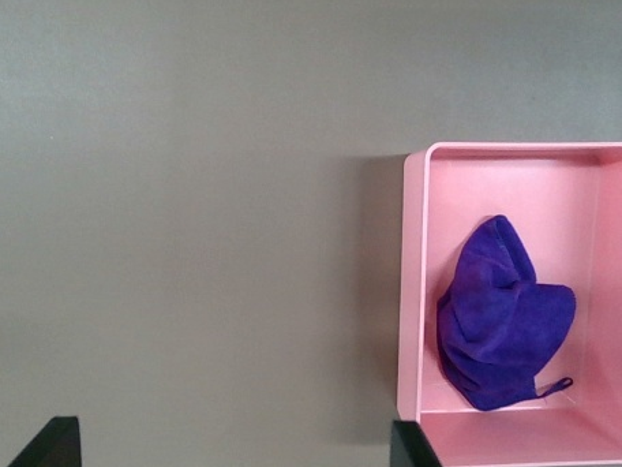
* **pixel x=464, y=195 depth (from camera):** 59.5 centimetres
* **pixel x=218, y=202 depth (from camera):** 56.5 centimetres
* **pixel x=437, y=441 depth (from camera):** 57.1 centimetres
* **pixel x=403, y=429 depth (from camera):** 14.0 centimetres
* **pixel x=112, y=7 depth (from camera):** 52.5 centimetres
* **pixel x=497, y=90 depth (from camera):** 58.4 centimetres
